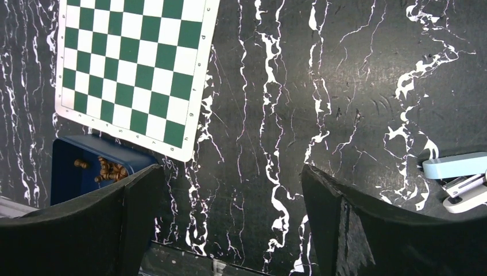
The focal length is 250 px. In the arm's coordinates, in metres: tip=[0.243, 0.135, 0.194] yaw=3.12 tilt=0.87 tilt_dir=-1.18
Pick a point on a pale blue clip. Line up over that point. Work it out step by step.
Pale blue clip: pixel (459, 173)
Where the gripper would land: (297, 141)
Offset right in the image ≈ 0.160 m
Offset up in the image ≈ -0.022 m
Image right, in the arm's axes = (cos(yaw), sin(yaw)) = (cos(3.12), sin(3.12)) = (-1.000, 0.022)
Image up, in the arm's axes = (-sin(yaw), cos(yaw)) = (-0.022, -1.000)
Move = offset right × image right + offset up × image up = 0.160 × (-1.000, 0.022) + (-0.022) × (-0.022, -1.000) = (-0.160, 0.026) m
Goal = tip + move = (0.243, 0.135) + (-0.160, 0.026) = (0.083, 0.161) m
Length of the move = √((-0.160)² + 0.026²) = 0.162 m
Already lined up (within 0.02 m)? 0.162 ≥ 0.02, so no
